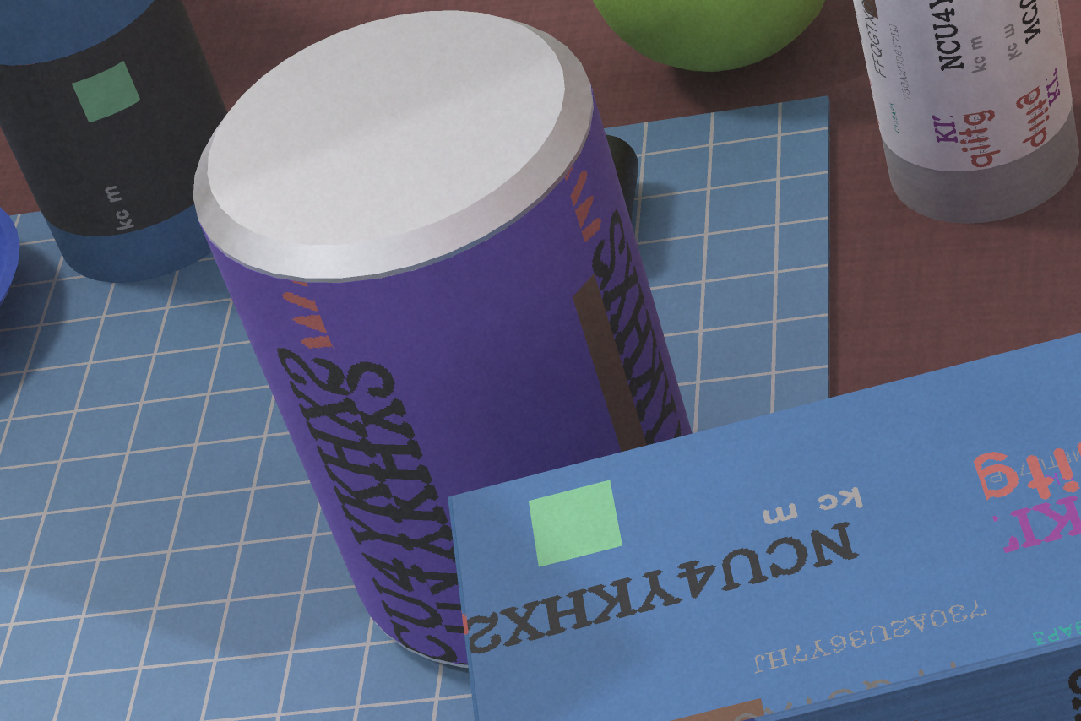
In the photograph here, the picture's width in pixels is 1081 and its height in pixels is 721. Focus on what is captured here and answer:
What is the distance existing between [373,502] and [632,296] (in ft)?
0.200

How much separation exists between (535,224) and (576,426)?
0.148ft

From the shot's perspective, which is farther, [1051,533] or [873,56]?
[873,56]

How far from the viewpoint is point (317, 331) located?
0.463m

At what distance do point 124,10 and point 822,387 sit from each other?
0.590 feet

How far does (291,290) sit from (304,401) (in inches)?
1.21

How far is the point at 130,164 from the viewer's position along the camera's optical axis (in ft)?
2.041

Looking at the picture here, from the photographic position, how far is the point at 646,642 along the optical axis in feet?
1.280

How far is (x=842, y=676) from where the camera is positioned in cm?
37.6

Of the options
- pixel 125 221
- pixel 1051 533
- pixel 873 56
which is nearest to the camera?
pixel 1051 533

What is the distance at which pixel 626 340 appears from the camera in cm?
48.7

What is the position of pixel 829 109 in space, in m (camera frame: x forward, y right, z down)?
(0.631, 0.068, -0.059)

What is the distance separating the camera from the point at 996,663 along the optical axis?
372 mm

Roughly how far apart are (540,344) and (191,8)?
0.978 feet

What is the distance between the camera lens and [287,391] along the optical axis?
0.485m

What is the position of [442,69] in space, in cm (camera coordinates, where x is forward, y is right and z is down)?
(48.2, -1.8, -5.3)

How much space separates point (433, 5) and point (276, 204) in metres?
0.251

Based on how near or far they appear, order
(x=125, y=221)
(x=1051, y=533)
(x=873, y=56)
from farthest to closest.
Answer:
(x=125, y=221)
(x=873, y=56)
(x=1051, y=533)

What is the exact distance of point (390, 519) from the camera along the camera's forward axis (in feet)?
1.622

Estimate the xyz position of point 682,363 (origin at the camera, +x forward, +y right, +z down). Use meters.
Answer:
(0.575, 0.031, 0.001)

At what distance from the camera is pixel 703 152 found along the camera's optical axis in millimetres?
627

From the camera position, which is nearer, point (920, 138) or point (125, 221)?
point (920, 138)
